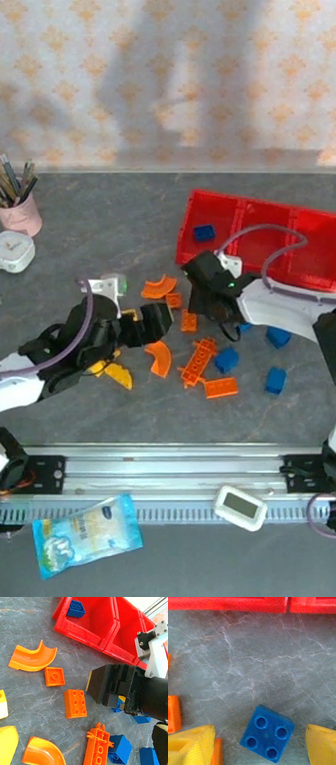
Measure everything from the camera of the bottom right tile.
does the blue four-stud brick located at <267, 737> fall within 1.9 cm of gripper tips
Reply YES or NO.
YES
